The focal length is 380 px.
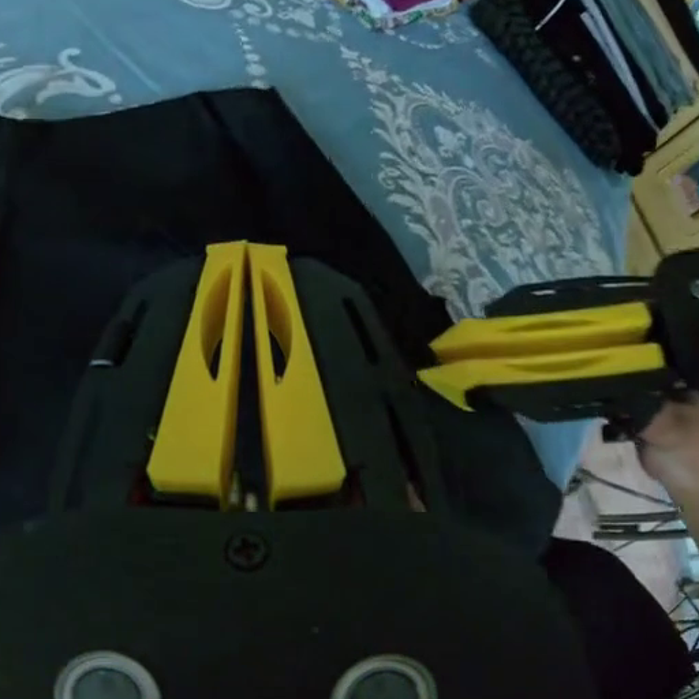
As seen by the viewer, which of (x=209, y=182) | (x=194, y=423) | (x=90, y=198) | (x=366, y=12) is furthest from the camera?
(x=366, y=12)

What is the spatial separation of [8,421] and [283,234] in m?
0.188

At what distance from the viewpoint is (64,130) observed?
16.5 cm

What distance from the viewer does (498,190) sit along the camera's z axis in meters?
0.379

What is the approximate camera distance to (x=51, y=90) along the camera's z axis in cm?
17.2

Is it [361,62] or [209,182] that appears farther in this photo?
[361,62]

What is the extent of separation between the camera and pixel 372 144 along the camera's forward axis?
30.4 centimetres

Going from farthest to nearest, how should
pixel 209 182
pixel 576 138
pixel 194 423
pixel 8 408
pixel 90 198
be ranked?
pixel 576 138 → pixel 209 182 → pixel 90 198 → pixel 8 408 → pixel 194 423

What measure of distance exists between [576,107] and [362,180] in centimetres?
51.2

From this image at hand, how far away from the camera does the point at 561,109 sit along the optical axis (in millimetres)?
526

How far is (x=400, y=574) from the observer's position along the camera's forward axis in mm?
56

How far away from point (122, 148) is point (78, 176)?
0.035 m

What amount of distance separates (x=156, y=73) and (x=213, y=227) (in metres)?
0.156

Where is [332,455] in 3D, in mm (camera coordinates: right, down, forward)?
(-3, 20, 73)

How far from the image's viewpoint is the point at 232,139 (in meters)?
0.220

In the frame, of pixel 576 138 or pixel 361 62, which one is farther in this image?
pixel 576 138

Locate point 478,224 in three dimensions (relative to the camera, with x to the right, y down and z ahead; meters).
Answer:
(0.125, -0.110, 0.344)

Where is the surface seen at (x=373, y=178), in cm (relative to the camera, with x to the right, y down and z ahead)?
(2.4, -13.7, 29.4)

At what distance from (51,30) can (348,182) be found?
0.960 feet

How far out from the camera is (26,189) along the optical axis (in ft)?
0.487

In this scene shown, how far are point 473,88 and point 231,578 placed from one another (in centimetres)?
56.6

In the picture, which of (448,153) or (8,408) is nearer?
(8,408)

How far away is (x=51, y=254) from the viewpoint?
0.156 meters
